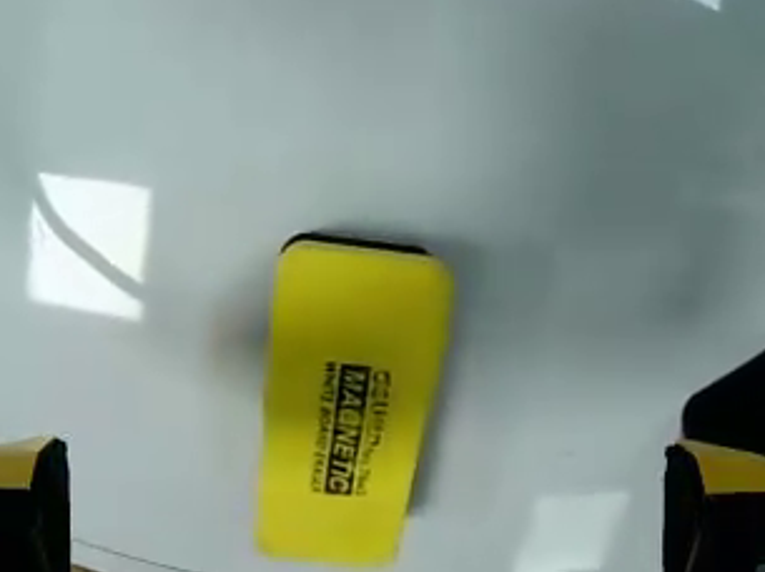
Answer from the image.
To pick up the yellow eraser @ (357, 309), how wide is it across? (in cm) 4.9
